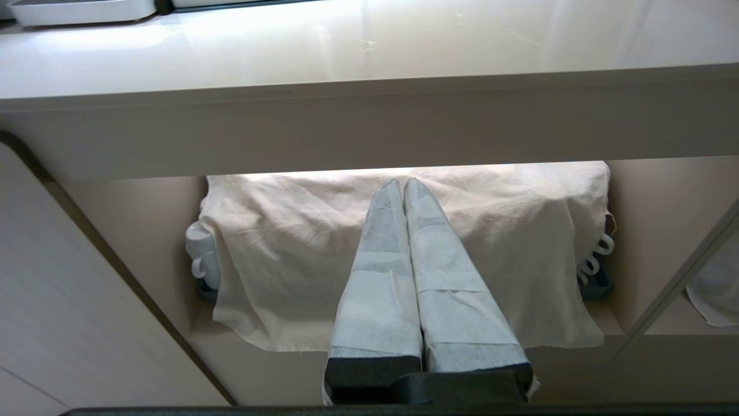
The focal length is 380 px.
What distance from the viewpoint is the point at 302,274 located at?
0.684m

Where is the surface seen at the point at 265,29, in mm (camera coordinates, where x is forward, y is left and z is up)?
(460, 130, 226)

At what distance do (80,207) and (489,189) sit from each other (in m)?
0.595

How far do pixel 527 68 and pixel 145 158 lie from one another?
39.3cm

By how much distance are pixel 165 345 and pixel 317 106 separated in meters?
0.563

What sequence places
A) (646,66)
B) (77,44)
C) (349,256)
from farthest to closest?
1. (349,256)
2. (77,44)
3. (646,66)

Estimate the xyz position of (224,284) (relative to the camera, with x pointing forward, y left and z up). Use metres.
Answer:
(0.688, 0.267, -0.129)

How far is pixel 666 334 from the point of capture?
2.176 ft

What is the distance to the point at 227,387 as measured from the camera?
2.752 ft

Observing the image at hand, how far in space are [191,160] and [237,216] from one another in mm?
282

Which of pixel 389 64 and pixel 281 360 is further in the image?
pixel 281 360

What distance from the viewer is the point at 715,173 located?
467 mm

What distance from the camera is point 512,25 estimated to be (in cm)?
42.0

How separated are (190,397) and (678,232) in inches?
38.52

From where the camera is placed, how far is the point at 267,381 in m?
0.805

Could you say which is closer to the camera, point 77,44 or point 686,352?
point 77,44

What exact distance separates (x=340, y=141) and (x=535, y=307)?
1.561 feet

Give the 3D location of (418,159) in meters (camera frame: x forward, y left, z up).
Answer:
(0.400, -0.051, 0.058)

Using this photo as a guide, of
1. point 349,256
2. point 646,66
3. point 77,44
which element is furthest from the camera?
point 349,256

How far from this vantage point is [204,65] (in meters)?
0.384

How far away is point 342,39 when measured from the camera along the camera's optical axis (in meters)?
0.417

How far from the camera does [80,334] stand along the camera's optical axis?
2.138 ft

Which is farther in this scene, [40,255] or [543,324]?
[543,324]
